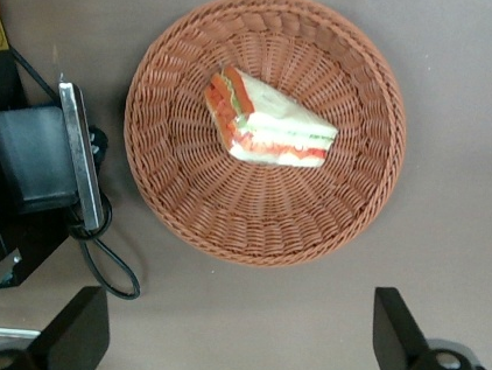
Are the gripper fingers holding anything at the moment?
No, there is nothing between the gripper fingers.

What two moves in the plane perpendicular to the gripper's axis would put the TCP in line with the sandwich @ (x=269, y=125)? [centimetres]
0.6 cm right and 3.2 cm up to line up with the sandwich @ (x=269, y=125).

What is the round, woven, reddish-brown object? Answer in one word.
Basket

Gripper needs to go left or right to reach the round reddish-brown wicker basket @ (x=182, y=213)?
It's left for the round reddish-brown wicker basket @ (x=182, y=213).

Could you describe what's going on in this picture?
A wedge-shaped sandwich with white bread and an orange-red and green filling lies in a round wicker basket on a plain grey surface. On the left is some dark equipment with a metal strip and a looping black cable. Two black gripper fingers poke in at the bottom corners.

